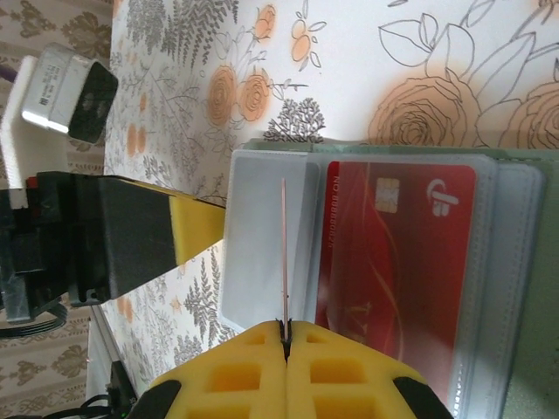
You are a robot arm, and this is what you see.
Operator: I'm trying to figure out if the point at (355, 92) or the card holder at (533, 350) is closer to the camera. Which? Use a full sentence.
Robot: In the comparison between the point at (355, 92) and the card holder at (533, 350), the closer to the camera is the card holder at (533, 350).
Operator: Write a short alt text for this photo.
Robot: A yellow and black gripper reaches over an open card holder on a floral-patterned surface, with another robotic device at the left.
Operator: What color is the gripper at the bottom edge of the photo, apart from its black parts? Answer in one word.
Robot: Yellow
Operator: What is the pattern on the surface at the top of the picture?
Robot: Orange flowers and grey leaves
